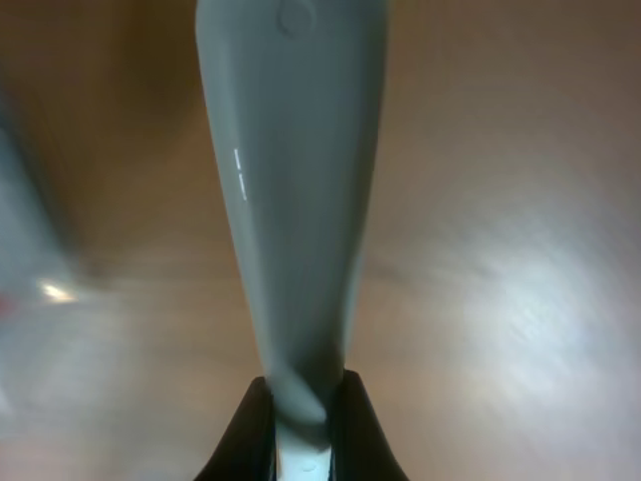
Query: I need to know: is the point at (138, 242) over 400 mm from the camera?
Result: No.
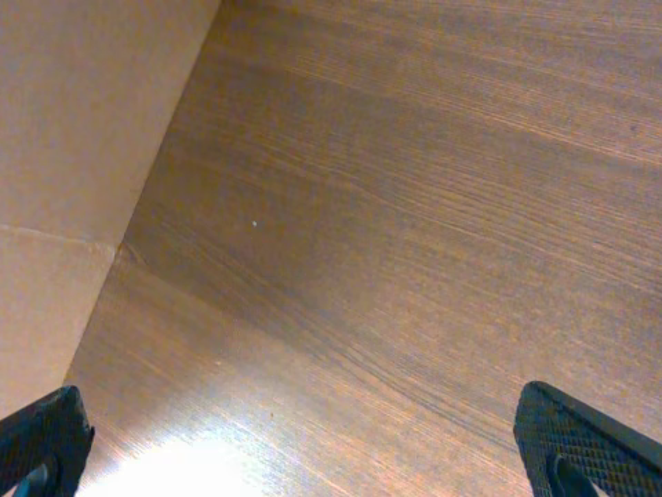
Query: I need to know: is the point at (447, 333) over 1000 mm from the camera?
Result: No.
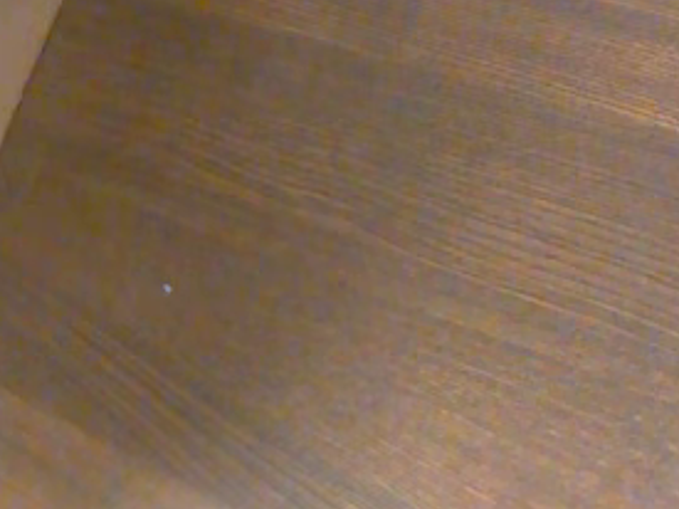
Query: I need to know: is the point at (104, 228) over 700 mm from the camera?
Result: No.
